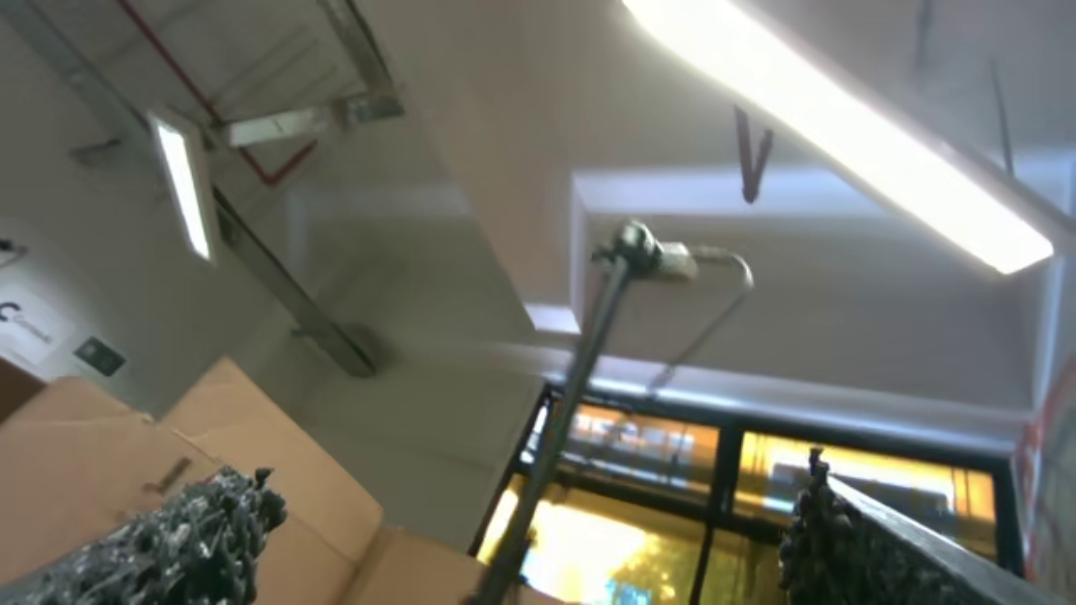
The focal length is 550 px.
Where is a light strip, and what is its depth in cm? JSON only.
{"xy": [843, 143], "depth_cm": 134.7}
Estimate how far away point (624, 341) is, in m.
3.201
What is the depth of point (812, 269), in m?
2.696
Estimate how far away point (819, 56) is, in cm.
120.5
